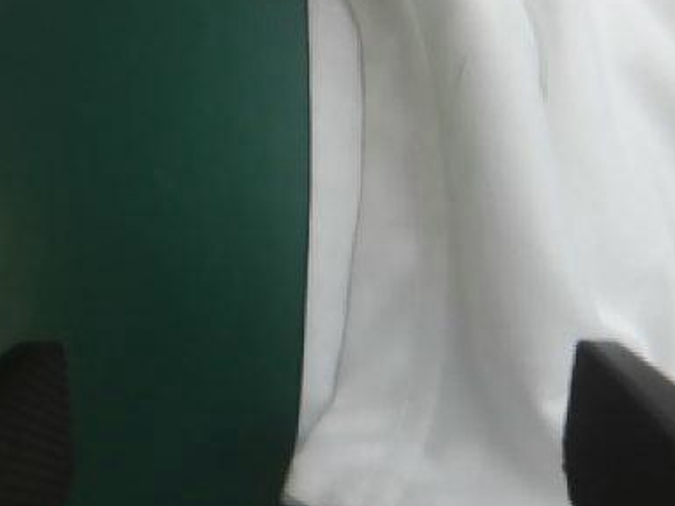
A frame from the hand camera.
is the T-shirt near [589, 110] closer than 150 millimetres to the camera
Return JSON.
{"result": false}
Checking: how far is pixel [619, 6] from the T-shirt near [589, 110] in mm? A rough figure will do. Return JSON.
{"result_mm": 32}
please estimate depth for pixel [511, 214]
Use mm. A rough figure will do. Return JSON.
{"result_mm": 190}
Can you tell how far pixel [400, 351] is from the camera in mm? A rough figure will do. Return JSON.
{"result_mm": 204}
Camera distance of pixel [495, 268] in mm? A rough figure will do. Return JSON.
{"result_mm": 192}
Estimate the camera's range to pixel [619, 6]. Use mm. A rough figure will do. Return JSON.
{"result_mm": 211}
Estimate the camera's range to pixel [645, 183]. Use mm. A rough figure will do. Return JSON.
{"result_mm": 207}
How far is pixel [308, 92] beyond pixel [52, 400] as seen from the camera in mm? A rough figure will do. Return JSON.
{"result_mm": 94}
